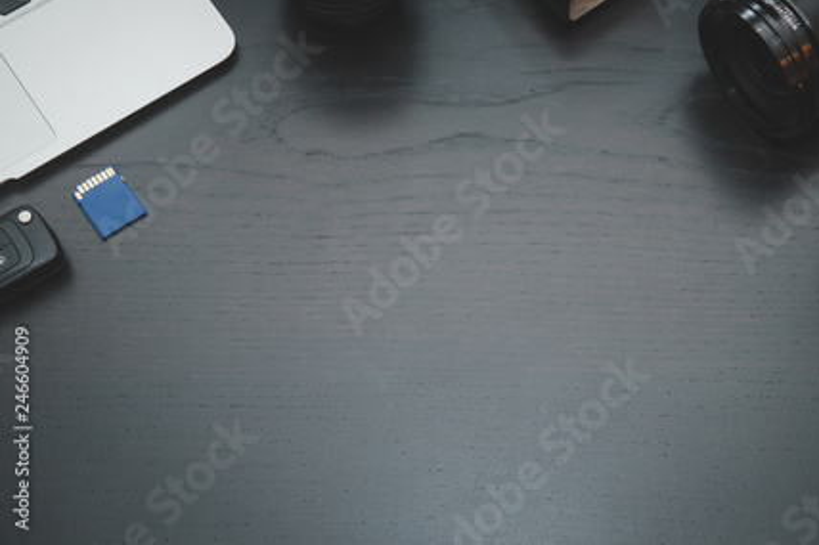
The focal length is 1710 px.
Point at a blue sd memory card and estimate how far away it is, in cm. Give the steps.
Position in the image: (108, 201)
Edge pixels: (85, 180), (131, 222)
Apparent span = √((131 − 85)² + (222 − 180)²) = 62 px
Actual span ≈ 2.7 cm
Distance = focal length × actual span ÷ apparent span = 1710 × 2.7 ÷ 62 = 74.5 cm
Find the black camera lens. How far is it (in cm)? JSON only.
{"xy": [804, 35], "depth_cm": 71.3}
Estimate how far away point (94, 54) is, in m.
0.755
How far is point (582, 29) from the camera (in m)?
0.774
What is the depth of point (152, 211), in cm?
74.9
